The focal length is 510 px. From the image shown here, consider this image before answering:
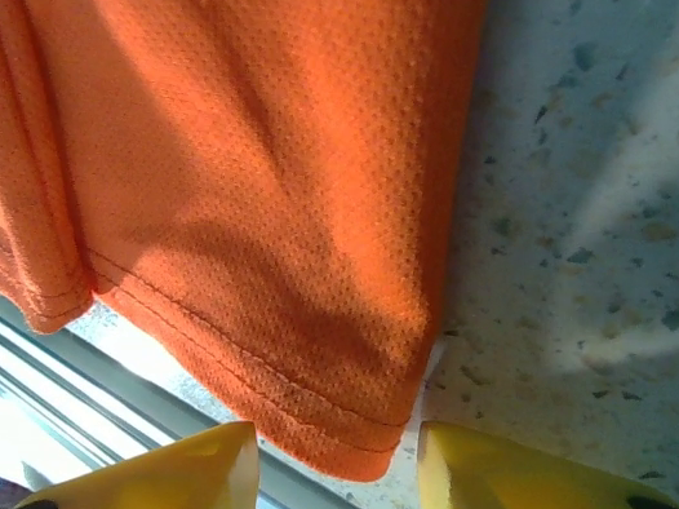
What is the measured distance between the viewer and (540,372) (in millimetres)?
77

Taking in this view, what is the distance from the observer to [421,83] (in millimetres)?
60

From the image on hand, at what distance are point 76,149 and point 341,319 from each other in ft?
0.228

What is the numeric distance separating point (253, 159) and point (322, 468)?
0.191 feet

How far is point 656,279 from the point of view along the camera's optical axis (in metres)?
0.062

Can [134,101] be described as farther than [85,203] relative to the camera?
No

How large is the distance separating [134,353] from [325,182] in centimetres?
10.3

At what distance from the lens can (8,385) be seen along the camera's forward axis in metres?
0.246

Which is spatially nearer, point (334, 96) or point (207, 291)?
point (334, 96)

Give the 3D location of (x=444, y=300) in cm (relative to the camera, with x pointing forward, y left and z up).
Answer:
(8.1, -1.7, -0.7)

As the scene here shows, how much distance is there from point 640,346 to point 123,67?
0.092m

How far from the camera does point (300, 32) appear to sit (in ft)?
0.216

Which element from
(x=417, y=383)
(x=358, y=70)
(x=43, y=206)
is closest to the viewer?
(x=358, y=70)

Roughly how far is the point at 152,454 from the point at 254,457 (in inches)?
0.79

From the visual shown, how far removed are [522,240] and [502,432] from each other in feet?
0.119

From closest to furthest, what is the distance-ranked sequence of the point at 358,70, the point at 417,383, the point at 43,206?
the point at 358,70 → the point at 417,383 → the point at 43,206

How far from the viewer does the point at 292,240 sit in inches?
3.36

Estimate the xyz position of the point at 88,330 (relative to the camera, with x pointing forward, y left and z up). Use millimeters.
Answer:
(162, 82, -25)

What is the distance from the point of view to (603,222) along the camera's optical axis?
0.204ft

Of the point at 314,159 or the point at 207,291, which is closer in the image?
the point at 314,159

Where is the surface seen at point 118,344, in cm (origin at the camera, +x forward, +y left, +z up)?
(15.4, 6.8, -2.8)

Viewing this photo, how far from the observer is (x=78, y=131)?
0.342ft

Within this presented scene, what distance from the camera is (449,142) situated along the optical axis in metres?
0.065
